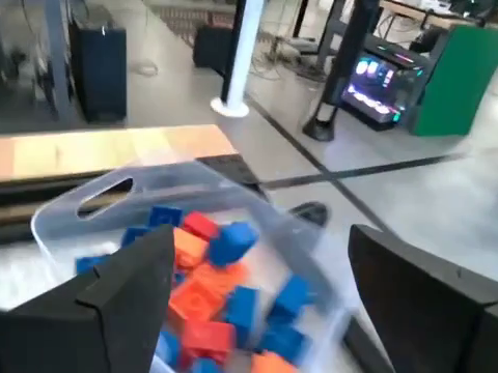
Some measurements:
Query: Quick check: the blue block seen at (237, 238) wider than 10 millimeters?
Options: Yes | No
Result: Yes
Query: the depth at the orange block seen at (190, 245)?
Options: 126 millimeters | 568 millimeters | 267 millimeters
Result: 267 millimeters
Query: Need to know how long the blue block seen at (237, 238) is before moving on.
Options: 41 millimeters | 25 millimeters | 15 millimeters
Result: 41 millimeters
